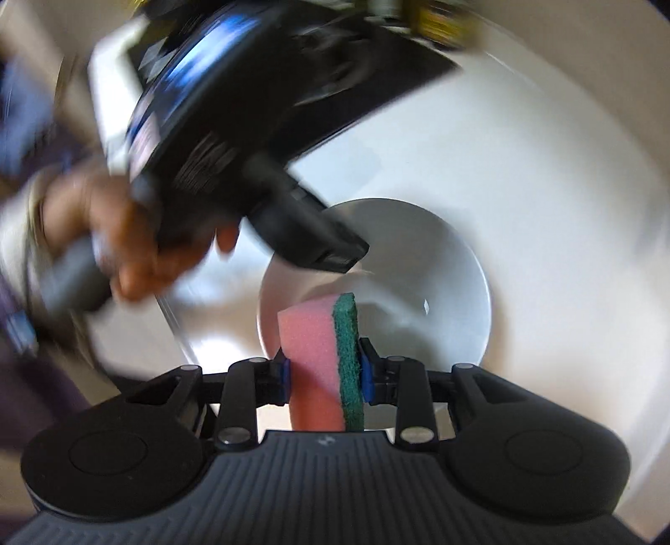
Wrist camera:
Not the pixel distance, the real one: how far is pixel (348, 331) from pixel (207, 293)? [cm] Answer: 21.6
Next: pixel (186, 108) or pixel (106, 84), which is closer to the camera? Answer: pixel (186, 108)
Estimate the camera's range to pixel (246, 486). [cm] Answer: 4.2
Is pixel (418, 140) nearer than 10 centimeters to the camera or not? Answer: nope
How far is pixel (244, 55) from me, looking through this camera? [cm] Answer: 8.4
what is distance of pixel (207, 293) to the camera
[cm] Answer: 29.2
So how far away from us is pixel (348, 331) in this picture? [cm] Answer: 11.5
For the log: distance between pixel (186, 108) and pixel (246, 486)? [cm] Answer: 10.9
